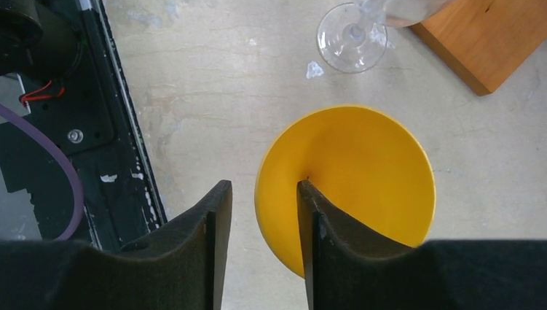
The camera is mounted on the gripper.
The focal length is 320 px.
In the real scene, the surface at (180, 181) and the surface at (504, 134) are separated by 320 mm, point to point.
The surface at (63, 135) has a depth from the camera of 295 mm.
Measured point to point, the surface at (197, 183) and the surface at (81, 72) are 153 mm apart.
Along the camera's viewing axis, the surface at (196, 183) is 307 mm out.
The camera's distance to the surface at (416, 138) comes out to 310 mm.
